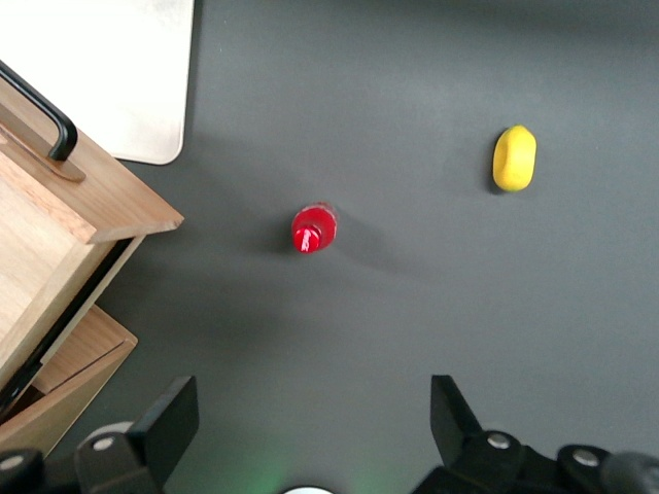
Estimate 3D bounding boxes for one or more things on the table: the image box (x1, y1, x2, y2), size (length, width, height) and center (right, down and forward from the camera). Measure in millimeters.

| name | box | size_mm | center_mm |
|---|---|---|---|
| red bottle | [291, 203, 338, 254] | [48, 40, 190] | [-15, -32, 483] |
| yellow plastic object | [493, 125, 536, 191] | [82, 42, 51] | [241, -119, 523] |

